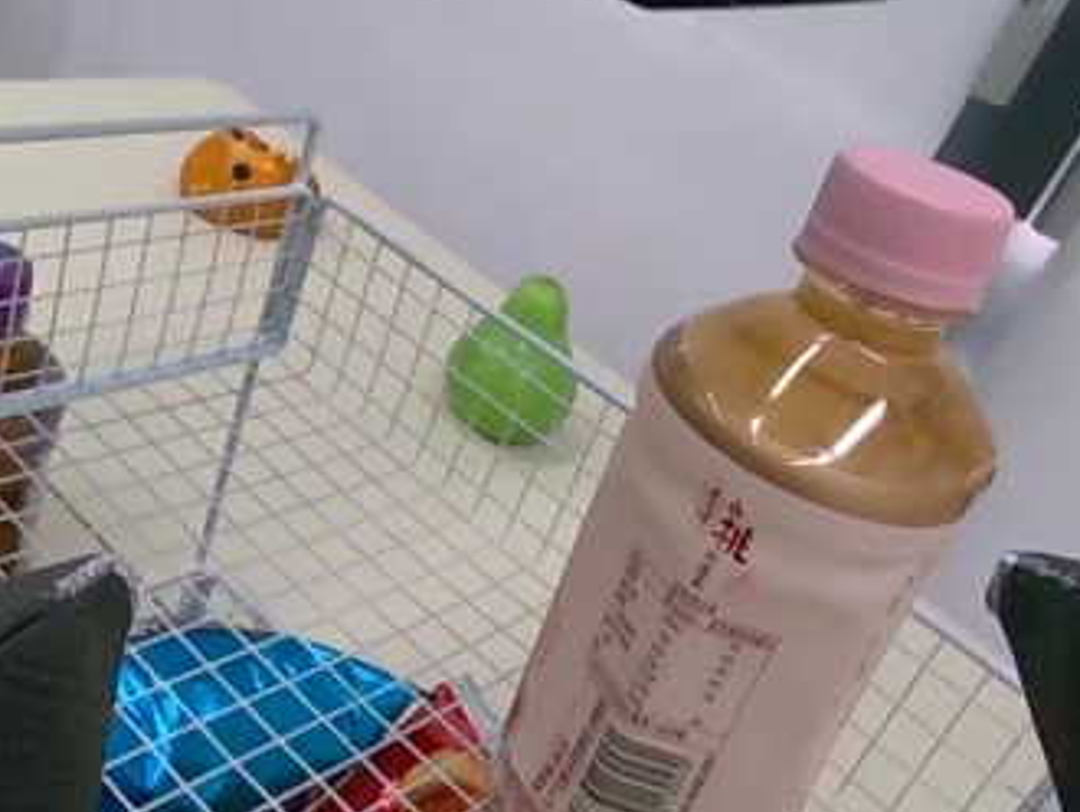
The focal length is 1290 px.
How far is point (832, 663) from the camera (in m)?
0.207
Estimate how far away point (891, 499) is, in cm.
19.5
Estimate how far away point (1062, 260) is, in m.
0.751
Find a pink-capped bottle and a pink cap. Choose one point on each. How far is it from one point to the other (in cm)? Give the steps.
Pink-capped bottle: pixel (806, 453), depth ~ 19.5 cm
Pink cap: pixel (908, 227), depth ~ 18.5 cm
Offset in the image plane ~ 3.5 cm
Depth offset = 19.5 - 18.5 = 1.0 cm
Total distance = sqrt(offset in the image plane**2 + depth offset**2) = sqrt(3.5**2 + 1.0**2) = 3.6 cm
